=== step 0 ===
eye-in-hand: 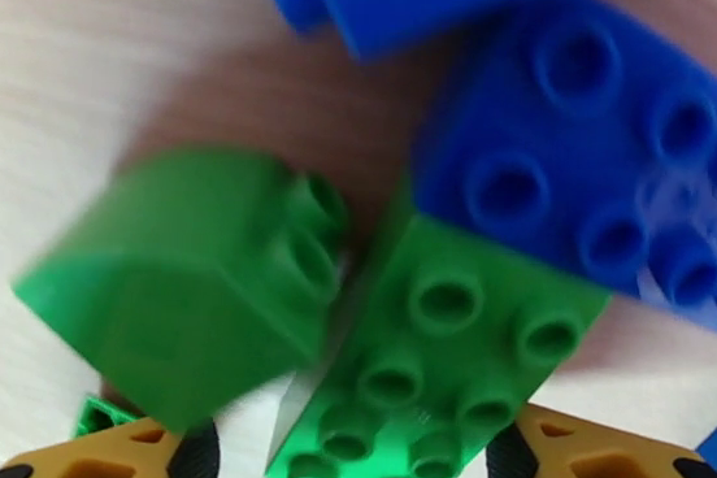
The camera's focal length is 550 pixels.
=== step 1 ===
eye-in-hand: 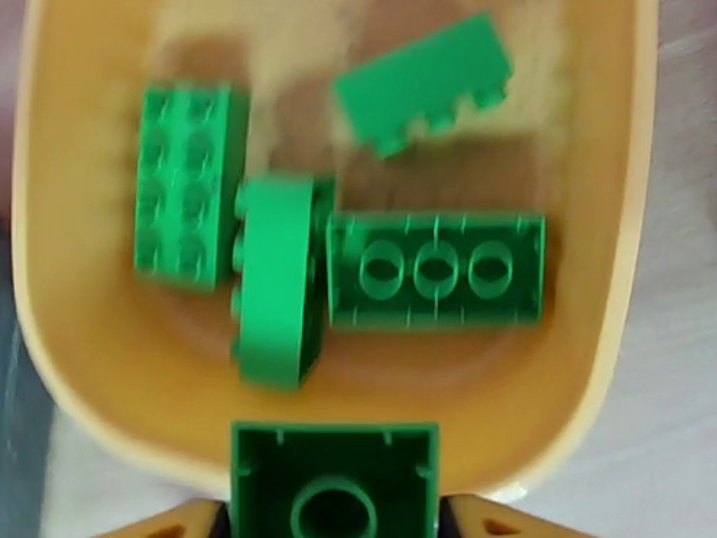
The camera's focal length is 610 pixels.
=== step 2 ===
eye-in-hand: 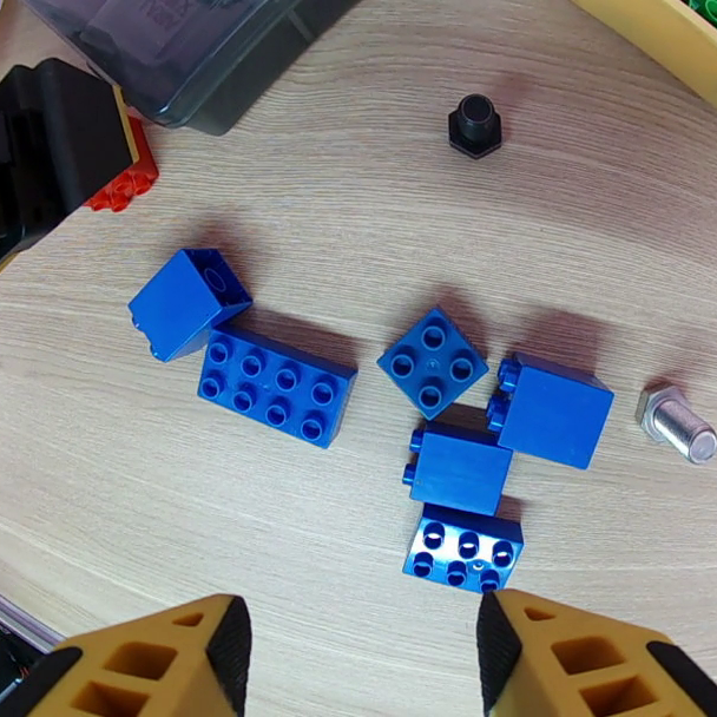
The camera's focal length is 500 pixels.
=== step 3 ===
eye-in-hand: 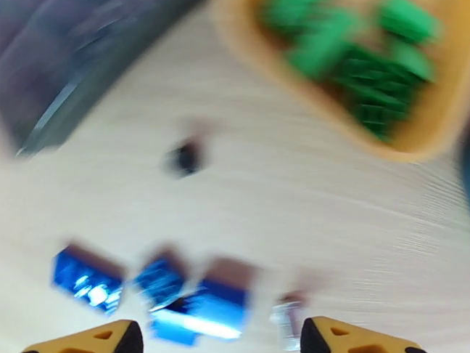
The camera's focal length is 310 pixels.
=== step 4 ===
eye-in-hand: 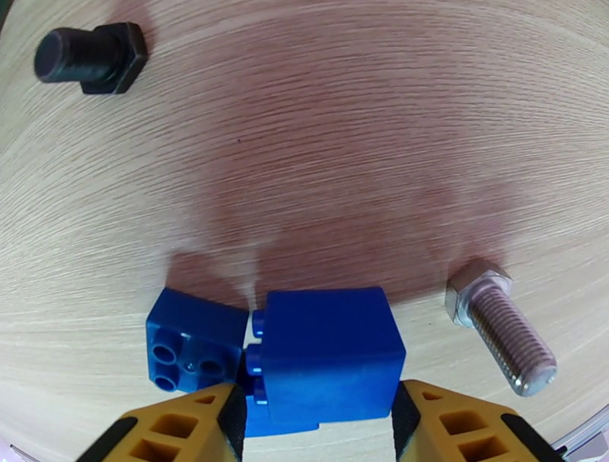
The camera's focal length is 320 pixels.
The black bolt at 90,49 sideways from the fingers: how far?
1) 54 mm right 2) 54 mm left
2)
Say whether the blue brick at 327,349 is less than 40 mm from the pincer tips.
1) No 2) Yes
2)
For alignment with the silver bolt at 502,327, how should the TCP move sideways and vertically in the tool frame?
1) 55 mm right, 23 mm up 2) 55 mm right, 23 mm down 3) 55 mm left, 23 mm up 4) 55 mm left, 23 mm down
1)
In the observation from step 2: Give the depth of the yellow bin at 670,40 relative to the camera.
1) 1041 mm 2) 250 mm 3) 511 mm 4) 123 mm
4)
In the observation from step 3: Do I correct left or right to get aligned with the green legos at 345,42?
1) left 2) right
2)
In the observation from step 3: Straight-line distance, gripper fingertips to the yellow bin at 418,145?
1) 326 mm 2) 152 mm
2)
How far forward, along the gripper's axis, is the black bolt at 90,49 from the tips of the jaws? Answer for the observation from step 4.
6 mm.
